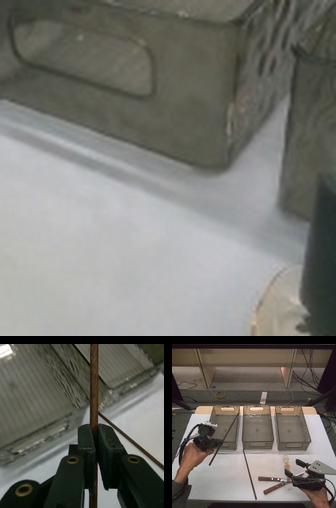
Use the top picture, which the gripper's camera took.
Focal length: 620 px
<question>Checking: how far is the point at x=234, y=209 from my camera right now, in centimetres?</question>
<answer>Approximately 28.1 centimetres.</answer>
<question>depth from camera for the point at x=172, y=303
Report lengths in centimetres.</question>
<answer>That's 24.1 centimetres.</answer>
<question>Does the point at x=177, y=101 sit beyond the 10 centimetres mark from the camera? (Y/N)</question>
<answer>Y.</answer>
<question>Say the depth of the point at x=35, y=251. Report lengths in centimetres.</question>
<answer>Roughly 25.9 centimetres from the viewpoint.</answer>
